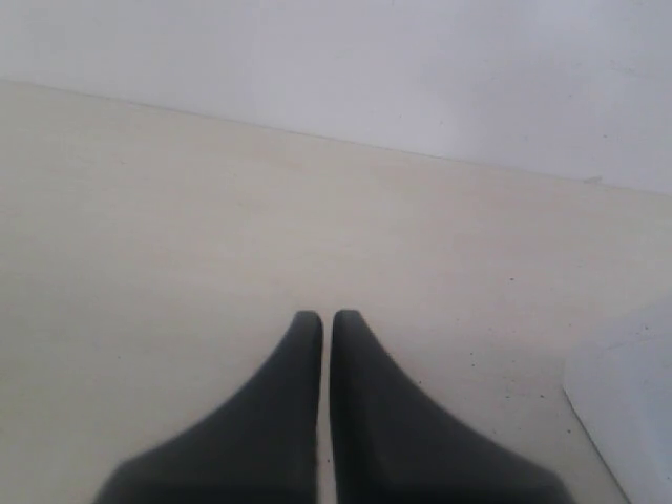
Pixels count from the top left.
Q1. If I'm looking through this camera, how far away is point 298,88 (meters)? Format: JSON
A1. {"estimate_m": 0.654}

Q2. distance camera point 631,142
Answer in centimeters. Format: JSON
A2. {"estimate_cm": 70.2}

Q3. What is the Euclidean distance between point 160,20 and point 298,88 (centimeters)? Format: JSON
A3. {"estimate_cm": 17.7}

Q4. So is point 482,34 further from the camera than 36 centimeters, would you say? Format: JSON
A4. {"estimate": true}

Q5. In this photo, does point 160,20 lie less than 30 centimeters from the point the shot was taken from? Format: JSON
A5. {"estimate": false}

